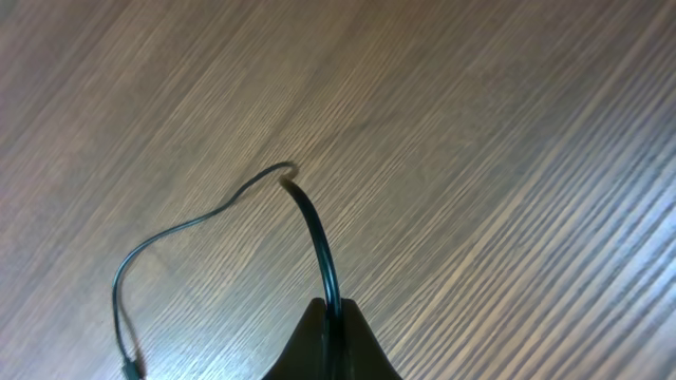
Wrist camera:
How far is the surface at (540, 286) from me, looking through this camera?
[A] 39.7 cm
[B] 21.6 cm
[C] 11.7 cm
=> [B] 21.6 cm
Checking: how far is the surface at (515, 226) from the surface at (335, 80)?
[A] 1.9 cm
[B] 8.1 cm
[C] 4.0 cm
[D] 16.6 cm
=> [D] 16.6 cm
What's the depth of the surface at (515, 226) in this frame?
[A] 22.4 cm
[B] 69.9 cm
[C] 39.5 cm
=> [A] 22.4 cm
How far is the surface at (650, 58) away from the surface at (389, 250)?
[A] 20.8 cm
[B] 11.0 cm
=> [A] 20.8 cm
Need to know the nearer one: the surface at (608, 205) or the surface at (335, 80).
[A] the surface at (608, 205)
[B] the surface at (335, 80)
=> [A] the surface at (608, 205)
Where along the depth axis is the surface at (389, 90), counting from the camera?
[A] 25.5 cm
[B] 12.7 cm
[C] 51.2 cm
=> [A] 25.5 cm
